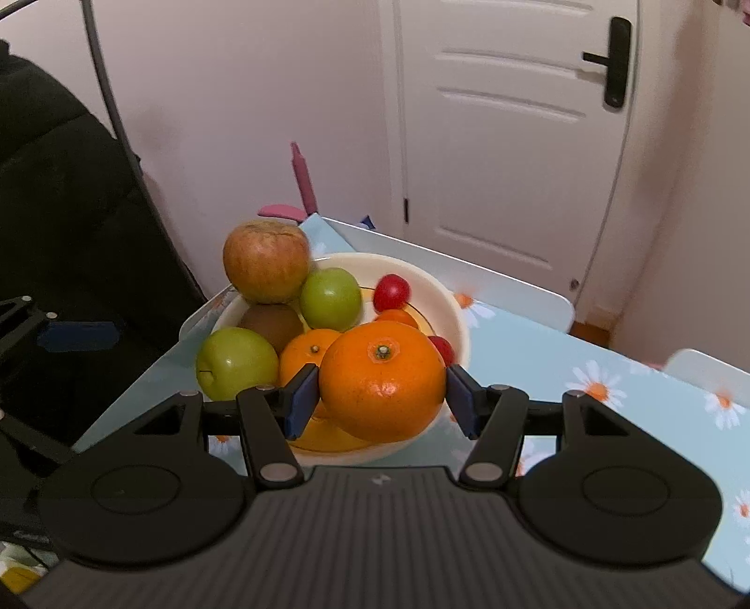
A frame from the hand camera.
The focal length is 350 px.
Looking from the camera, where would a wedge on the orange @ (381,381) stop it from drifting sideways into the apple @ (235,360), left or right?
left
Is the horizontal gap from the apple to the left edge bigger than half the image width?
no
